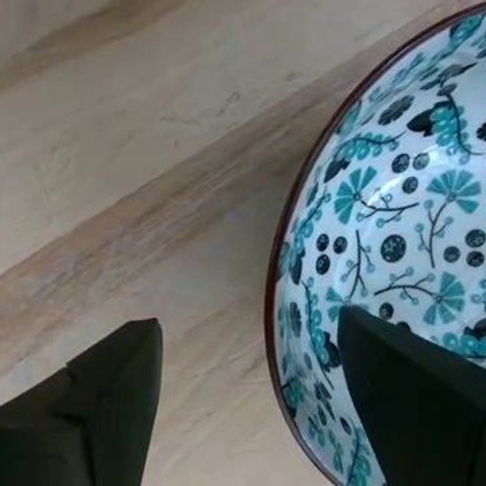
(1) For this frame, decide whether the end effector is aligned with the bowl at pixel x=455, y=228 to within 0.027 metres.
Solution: no
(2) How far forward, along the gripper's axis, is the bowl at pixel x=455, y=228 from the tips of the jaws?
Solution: Close to 3 centimetres.
